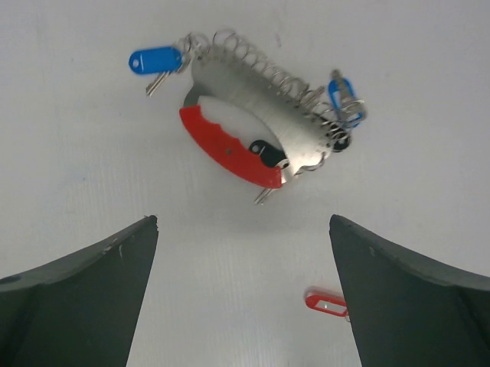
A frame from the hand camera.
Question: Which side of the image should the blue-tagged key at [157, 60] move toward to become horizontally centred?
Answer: right

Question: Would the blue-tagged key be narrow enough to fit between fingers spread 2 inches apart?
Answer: yes

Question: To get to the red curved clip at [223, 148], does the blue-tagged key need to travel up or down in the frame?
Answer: down

